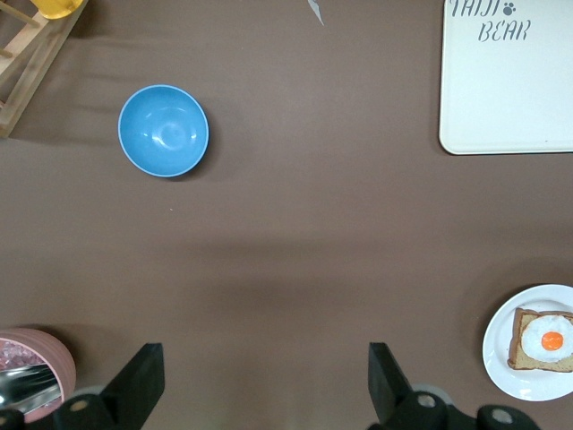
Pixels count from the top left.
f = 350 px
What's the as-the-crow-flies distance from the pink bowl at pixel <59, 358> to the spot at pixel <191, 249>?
Approx. 0.267 meters.
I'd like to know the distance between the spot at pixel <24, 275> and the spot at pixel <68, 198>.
Approx. 0.161 meters.
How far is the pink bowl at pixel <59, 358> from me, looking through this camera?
Approx. 0.551 meters.
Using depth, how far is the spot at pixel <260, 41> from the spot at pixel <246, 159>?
Approx. 0.185 meters.
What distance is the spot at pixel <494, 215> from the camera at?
Approx. 0.598 meters.
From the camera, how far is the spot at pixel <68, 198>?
Approx. 0.578 meters.
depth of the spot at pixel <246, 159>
Approx. 0.574 meters.
